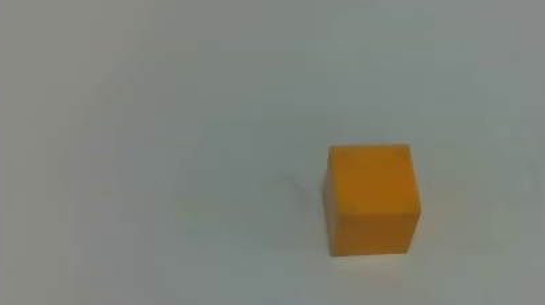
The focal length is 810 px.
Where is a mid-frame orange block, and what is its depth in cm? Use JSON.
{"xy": [373, 198], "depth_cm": 36.2}
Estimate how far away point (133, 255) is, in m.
0.377
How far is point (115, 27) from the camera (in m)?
0.473
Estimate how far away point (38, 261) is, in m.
0.370
